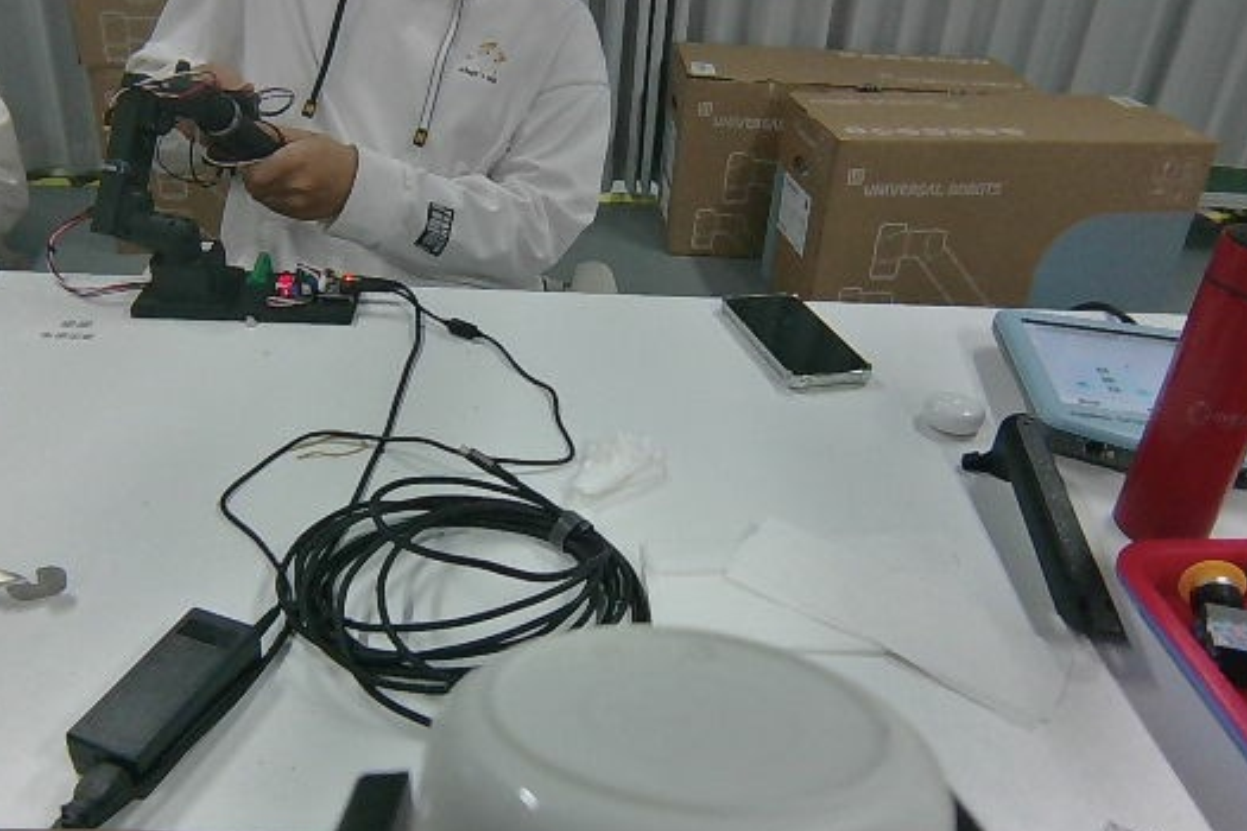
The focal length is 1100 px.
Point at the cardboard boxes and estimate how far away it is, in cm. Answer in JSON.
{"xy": [989, 191], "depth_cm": 253.8}
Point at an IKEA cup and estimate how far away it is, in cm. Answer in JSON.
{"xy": [675, 732], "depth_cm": 11.9}
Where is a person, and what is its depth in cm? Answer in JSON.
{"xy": [431, 91], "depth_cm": 129.8}
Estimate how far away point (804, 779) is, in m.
0.112
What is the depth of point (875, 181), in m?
2.488
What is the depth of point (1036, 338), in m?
0.981
